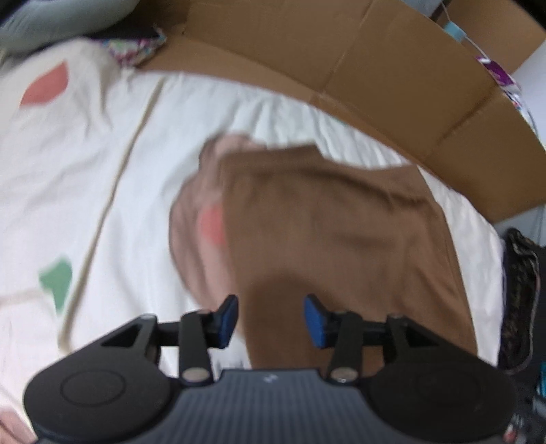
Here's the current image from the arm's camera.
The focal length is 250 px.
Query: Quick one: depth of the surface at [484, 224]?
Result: approx. 30.0 cm
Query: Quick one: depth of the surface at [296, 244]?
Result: approx. 19.9 cm
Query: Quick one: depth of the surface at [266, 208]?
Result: approx. 20.2 cm
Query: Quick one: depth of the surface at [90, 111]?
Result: approx. 18.8 cm
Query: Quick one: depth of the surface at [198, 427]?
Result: approx. 3.8 cm
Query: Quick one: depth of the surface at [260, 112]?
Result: approx. 24.6 cm
